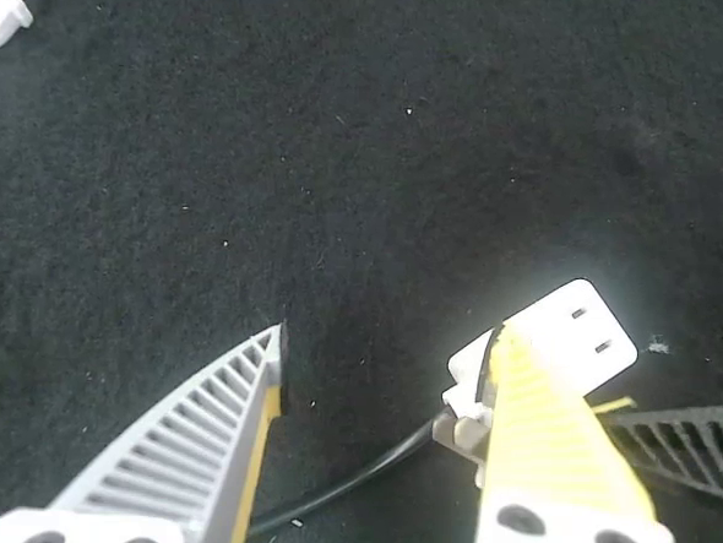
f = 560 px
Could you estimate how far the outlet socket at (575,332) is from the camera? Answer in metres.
Maybe 0.168 metres.

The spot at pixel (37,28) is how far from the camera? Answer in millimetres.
190 millimetres.

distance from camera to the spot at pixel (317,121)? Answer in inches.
Approximately 7.8 inches.

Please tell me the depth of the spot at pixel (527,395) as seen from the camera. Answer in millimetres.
Estimated at 97 millimetres.

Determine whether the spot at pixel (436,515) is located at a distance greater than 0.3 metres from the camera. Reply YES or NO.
NO

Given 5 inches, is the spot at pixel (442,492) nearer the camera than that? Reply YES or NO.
NO

